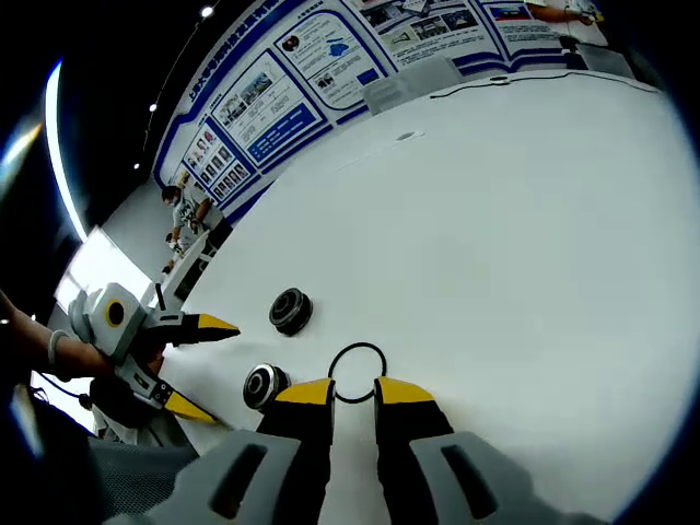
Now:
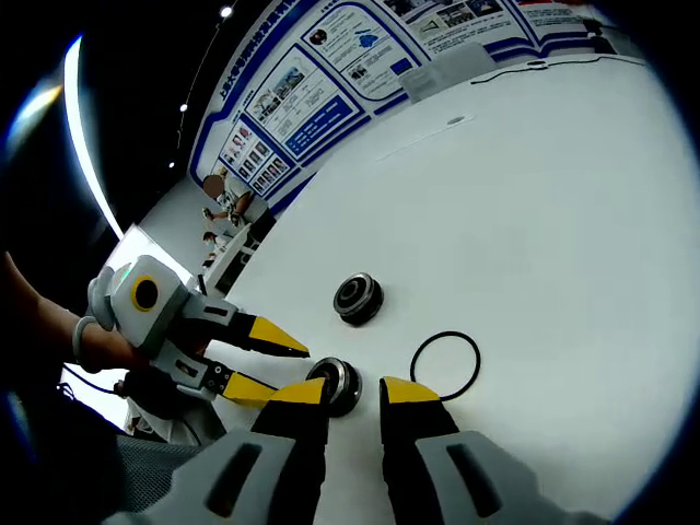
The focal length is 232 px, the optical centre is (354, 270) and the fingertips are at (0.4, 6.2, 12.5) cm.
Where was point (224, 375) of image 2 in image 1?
[167, 392]
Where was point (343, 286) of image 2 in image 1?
[278, 299]
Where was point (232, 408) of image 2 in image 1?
[181, 419]
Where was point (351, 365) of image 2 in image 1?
[282, 370]
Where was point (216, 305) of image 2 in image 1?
[169, 313]
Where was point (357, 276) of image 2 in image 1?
[289, 290]
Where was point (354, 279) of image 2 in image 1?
[287, 293]
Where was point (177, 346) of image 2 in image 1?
[136, 361]
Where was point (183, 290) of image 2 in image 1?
[141, 310]
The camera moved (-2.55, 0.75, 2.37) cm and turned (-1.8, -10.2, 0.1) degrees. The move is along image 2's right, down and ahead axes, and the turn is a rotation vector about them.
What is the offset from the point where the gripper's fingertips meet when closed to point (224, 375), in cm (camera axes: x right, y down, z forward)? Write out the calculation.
Match in image 1: (167, 392)
Lens distortion: too large to triangulate
Estimated depth ≈ 13.9 cm
Right of the camera ≈ -9.6 cm
Down from the camera ≈ 7.7 cm
Offset = (right, down, depth) - fingertips = (-9.6, 7.7, 13.9) - (0.4, 6.2, 12.5) = (-10.0, 1.5, 1.4) cm
Between the fingers? no
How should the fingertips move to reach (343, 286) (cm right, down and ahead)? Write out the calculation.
Match in image 1: (278, 299)
Lens distortion: too large to triangulate
Estimated depth ≈ 20.8 cm
Right of the camera = (x - centre x) * depth / focal length = (343 - 354) * 20.8 / 232 = -1.0 cm
Down from the camera = (y - centre y) * depth / focal length = (286 - 270) * 20.8 / 232 = 1.4 cm
Offset = (right, down, depth) - fingertips = (-1.0, 1.4, 20.8) - (0.4, 6.2, 12.5) = (-1.4, -4.8, 8.3) cm
Between the fingers? no
